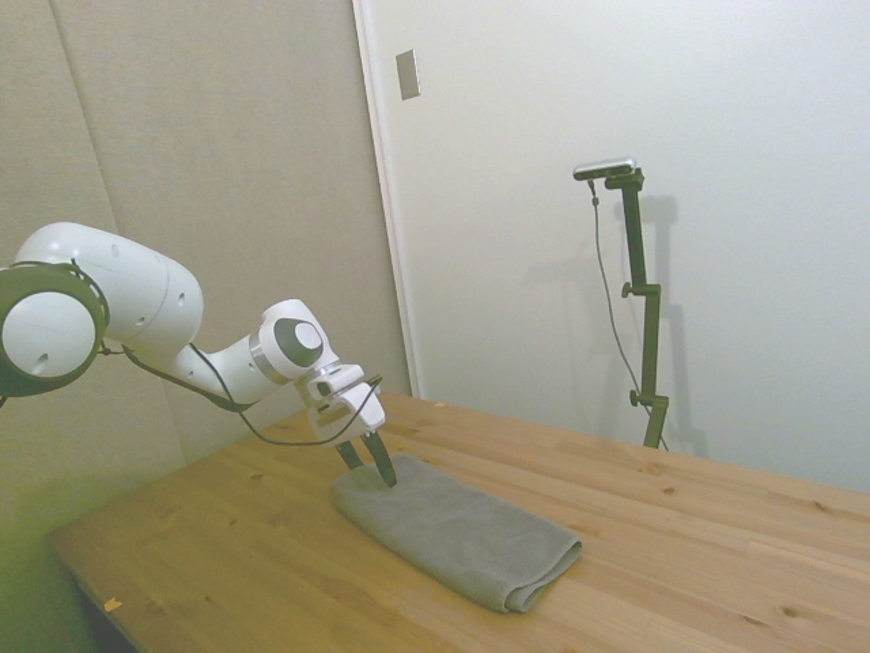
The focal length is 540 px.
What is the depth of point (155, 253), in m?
0.593
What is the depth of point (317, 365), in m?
0.872
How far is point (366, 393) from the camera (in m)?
0.843
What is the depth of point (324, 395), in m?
0.855
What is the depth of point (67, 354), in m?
0.436
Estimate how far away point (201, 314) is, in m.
0.639
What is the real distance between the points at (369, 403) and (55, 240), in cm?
46.2
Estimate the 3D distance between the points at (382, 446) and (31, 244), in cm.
54.0
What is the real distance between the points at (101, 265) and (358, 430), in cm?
44.8
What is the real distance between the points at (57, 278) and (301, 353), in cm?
37.6
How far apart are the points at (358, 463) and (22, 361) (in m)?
0.600
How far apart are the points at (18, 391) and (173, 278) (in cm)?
20.3
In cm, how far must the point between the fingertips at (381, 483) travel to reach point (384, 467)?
6.0
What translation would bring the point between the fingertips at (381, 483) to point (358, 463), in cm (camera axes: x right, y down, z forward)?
-4.4, -2.6, 3.3
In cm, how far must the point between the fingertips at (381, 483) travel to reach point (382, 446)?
8.1
